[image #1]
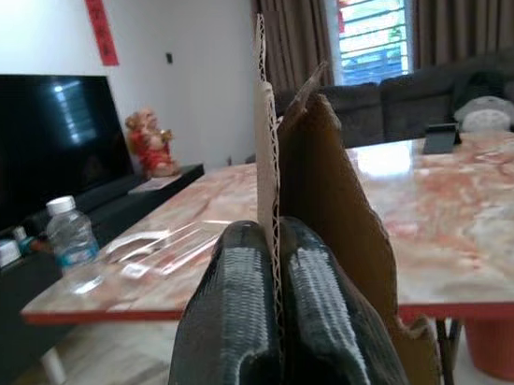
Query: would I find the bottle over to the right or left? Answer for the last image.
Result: left
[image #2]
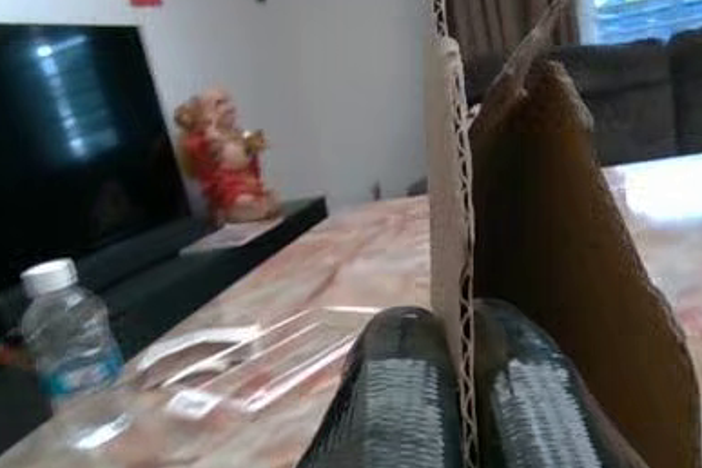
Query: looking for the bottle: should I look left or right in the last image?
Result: left
